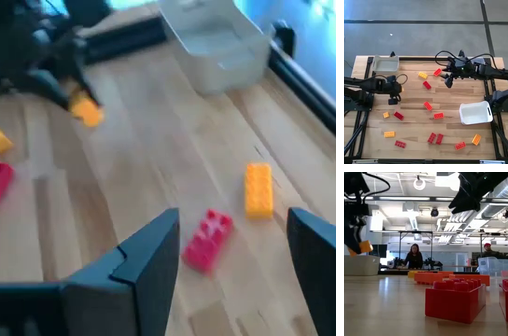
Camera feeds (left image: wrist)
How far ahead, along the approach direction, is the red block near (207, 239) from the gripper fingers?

18.3 centimetres

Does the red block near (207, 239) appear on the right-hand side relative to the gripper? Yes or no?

no

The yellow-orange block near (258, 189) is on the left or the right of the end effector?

right

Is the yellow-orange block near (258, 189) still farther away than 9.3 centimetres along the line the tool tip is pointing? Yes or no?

yes

